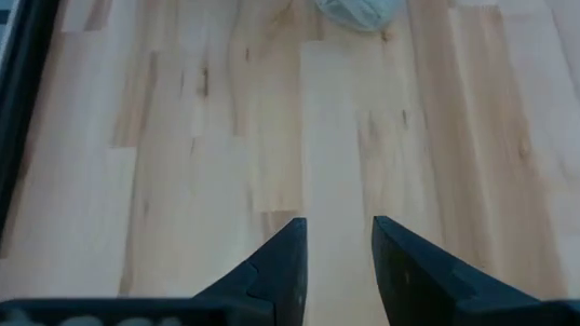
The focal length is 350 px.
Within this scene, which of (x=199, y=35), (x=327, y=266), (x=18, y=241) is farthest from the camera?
(x=199, y=35)

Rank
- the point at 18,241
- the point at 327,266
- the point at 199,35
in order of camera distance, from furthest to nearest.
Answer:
the point at 199,35
the point at 18,241
the point at 327,266

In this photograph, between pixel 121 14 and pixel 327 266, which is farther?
pixel 121 14

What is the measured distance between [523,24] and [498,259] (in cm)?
20.5

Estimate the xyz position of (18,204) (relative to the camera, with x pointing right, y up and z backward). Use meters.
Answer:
(-0.208, -0.032, -0.279)

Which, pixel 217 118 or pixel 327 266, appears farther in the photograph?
pixel 217 118

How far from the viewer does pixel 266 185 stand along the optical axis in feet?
0.871

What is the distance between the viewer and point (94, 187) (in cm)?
27.9

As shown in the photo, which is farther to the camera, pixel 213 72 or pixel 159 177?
pixel 213 72

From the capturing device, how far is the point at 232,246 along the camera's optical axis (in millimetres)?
252

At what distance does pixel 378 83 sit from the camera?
0.936 ft

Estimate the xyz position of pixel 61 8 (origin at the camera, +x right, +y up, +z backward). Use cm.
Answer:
(-21.6, 14.6, -34.5)

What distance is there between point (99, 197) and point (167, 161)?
57 mm

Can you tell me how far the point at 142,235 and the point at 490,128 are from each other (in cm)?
27.6

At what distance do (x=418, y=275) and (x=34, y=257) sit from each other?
292 mm

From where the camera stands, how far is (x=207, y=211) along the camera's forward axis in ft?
0.864

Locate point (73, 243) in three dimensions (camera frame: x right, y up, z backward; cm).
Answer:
(-15.9, -5.9, -26.4)

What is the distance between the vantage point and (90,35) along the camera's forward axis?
331 mm

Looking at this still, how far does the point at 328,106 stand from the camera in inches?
11.14

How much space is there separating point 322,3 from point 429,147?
0.496ft

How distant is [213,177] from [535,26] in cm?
30.0

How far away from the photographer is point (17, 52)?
310mm

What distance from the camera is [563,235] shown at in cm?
23.0
